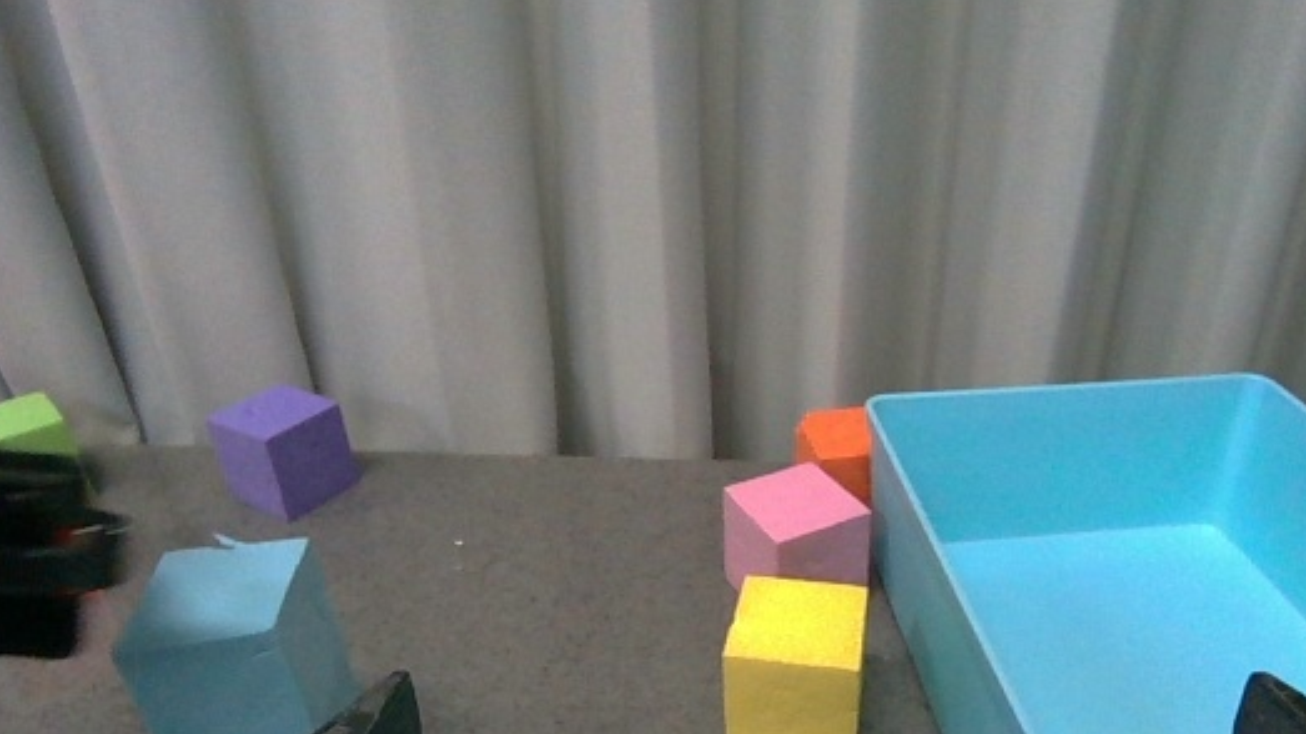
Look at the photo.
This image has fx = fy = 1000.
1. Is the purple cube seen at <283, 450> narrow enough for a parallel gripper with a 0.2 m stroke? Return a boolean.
True
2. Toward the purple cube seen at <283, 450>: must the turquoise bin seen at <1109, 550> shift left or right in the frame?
Left
